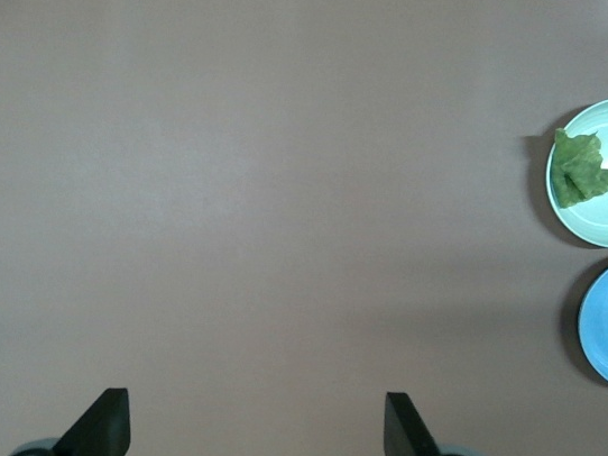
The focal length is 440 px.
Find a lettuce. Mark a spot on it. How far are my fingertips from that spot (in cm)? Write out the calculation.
Where the fingertips would meet: pixel (257, 413), depth ~ 16.4 cm
Lettuce: pixel (579, 179), depth ~ 57.2 cm
Forward = object depth - fingertip depth = 57.2 - 16.4 = 40.8 cm
Right of the fingertips ~ 40.1 cm
Down from the fingertips ~ -15.4 cm
Straight-line distance = sqrt(forward**2 + right**2 + down**2) = sqrt(40.8**2 + 40.1**2 + (-15.4)**2) = 59.2 cm
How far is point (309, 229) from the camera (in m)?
0.62
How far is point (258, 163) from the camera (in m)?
0.62
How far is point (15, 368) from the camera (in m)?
0.67
